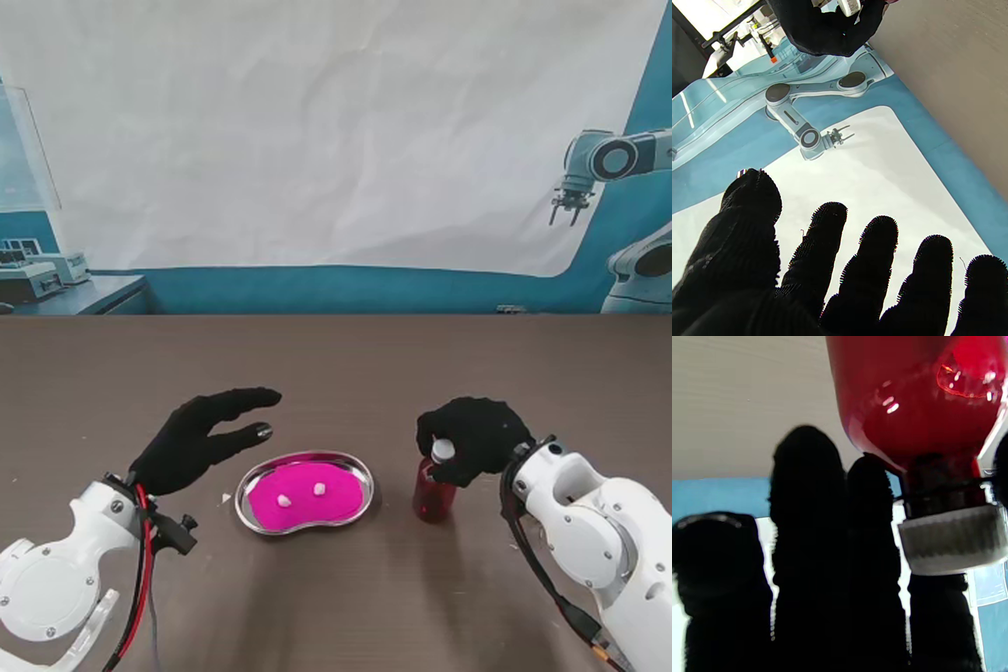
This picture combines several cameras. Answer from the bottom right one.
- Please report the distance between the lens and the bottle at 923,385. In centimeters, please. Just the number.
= 7.7
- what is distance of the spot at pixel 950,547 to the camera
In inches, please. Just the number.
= 3.1
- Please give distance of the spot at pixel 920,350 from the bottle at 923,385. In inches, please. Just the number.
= 0.4
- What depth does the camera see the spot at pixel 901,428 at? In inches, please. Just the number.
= 3.3
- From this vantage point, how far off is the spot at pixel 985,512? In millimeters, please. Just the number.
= 76
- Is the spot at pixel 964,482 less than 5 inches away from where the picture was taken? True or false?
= true
